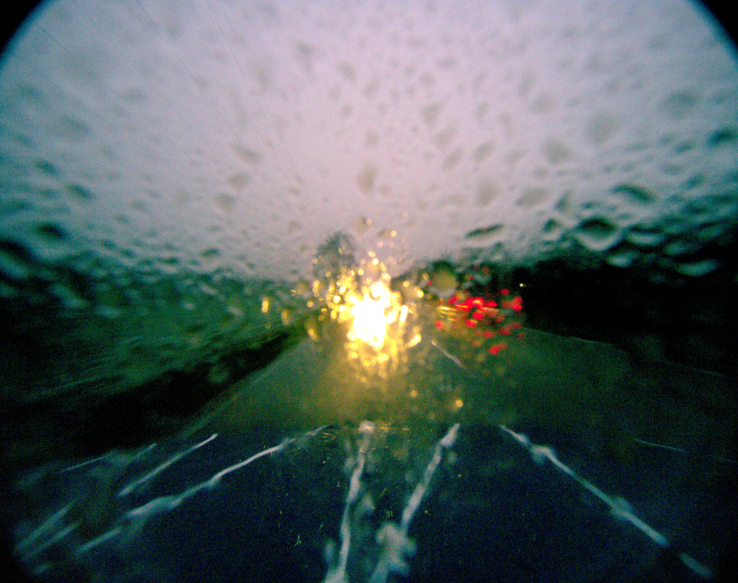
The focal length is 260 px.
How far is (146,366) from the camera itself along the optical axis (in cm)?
1370

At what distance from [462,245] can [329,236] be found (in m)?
20.0

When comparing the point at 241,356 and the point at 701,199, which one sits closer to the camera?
the point at 241,356

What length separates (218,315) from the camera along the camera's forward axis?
42647mm

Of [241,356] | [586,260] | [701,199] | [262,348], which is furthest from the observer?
[586,260]

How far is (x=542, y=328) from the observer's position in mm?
6495

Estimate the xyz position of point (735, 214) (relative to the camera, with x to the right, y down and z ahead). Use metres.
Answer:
(10.68, -2.33, 7.59)

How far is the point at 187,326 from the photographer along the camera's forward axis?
29.5 m

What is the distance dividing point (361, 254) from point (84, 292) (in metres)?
39.5

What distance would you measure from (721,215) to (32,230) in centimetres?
1628

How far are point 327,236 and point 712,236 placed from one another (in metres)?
38.7

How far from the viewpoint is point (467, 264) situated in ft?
114

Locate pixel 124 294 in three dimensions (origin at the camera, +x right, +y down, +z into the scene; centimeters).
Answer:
(-497, 0, 524)

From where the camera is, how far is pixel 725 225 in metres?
7.75

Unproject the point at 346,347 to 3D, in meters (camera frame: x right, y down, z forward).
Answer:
(-0.73, 1.60, 7.82)

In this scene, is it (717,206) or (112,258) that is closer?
(112,258)

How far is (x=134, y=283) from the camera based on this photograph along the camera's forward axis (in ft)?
16.0

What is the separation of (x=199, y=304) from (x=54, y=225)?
287 ft

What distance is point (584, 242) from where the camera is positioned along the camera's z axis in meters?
16.2

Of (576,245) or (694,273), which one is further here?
(576,245)

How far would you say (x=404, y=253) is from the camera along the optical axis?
2729mm

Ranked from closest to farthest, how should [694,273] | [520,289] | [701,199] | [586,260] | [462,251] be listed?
[701,199] < [694,273] < [586,260] < [520,289] < [462,251]

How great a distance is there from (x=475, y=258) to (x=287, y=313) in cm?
3072
